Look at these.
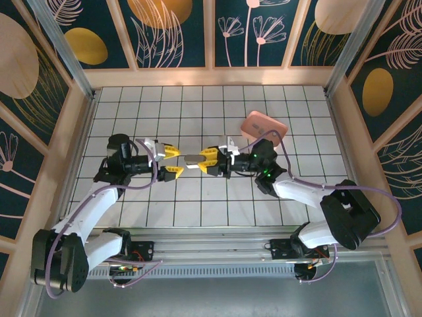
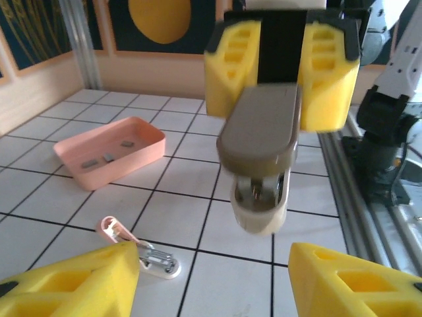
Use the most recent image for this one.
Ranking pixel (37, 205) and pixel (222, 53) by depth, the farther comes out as pixel (37, 205).
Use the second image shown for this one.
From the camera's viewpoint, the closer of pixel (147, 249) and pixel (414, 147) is pixel (147, 249).
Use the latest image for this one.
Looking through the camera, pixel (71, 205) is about 0.42 m away.
